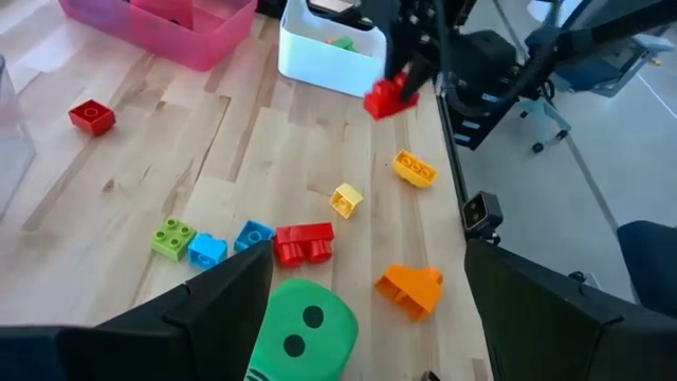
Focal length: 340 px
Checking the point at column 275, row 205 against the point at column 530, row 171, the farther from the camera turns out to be the point at column 530, row 171.
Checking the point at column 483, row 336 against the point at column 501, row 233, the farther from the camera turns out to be the point at column 501, row 233.
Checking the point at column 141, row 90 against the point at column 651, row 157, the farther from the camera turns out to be the point at column 651, row 157.
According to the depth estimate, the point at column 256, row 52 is 60.2 centimetres from the camera.
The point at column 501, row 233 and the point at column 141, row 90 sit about 164.7 centimetres from each other.
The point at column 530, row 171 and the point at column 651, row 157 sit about 137.9 centimetres from each other.
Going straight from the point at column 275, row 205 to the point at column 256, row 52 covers 32.8 centimetres.
